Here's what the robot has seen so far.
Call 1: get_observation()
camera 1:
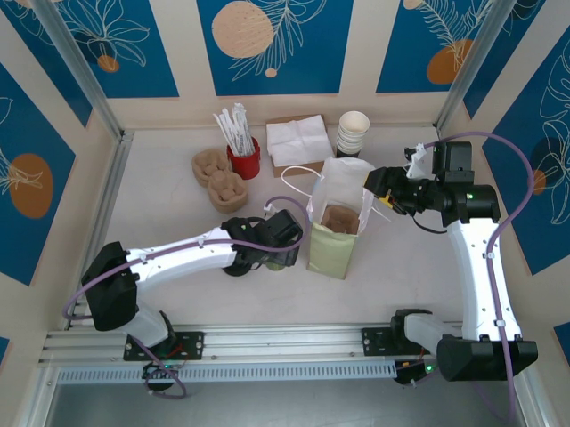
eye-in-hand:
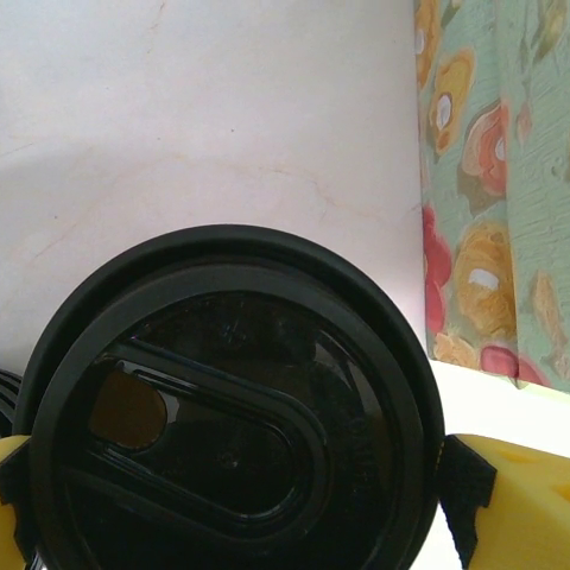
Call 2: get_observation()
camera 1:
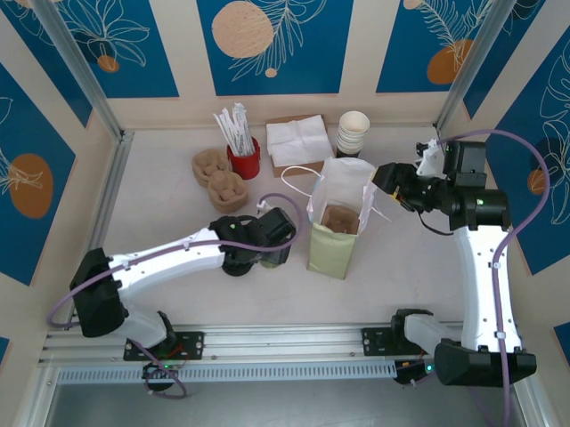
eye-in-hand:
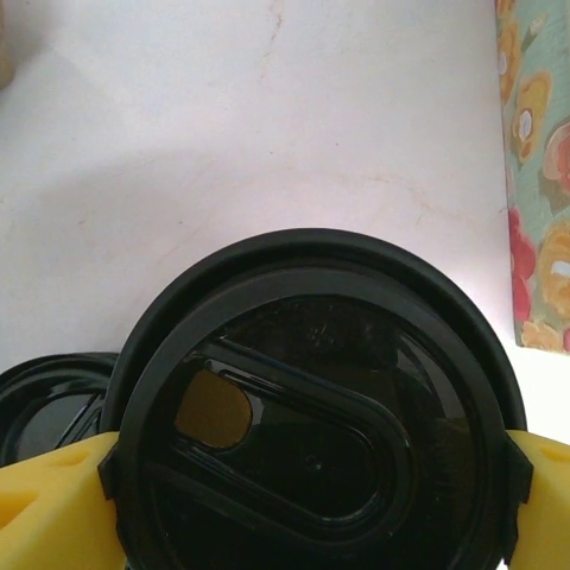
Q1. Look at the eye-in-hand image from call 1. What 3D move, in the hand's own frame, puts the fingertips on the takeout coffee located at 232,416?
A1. left: 0.2 cm, then up: 1.3 cm, then back: 0.3 cm

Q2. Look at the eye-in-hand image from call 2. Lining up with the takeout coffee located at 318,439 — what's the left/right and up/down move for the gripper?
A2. right: 0.1 cm, then up: 0.6 cm

